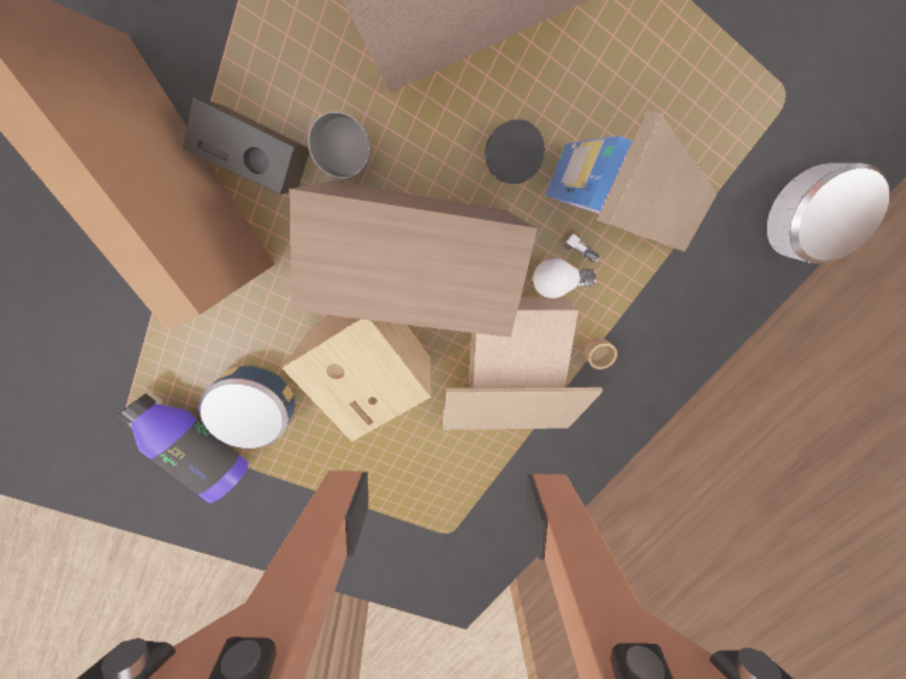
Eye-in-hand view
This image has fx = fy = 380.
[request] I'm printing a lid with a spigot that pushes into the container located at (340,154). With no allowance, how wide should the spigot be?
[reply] Approximately 1.7 inches
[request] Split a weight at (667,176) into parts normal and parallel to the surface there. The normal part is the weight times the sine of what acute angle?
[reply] Approximately 47 deg
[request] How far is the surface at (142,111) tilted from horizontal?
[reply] Approximately 90 deg
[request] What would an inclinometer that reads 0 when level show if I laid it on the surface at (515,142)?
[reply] Approximately 0 deg
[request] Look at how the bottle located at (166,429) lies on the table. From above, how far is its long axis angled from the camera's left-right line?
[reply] Approximately 57 deg
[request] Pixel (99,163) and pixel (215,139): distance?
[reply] Approximately 3.3 inches
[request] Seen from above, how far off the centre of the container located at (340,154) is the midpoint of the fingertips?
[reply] Approximately 4.4 inches
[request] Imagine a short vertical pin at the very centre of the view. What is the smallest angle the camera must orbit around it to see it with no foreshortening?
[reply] Approximately 65 deg
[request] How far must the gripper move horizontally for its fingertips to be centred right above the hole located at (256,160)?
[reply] Approximately 5.9 inches
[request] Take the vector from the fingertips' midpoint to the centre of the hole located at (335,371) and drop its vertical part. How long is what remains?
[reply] Approximately 4.6 inches
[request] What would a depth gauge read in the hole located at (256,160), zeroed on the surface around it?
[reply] Approximately 0.4 inches
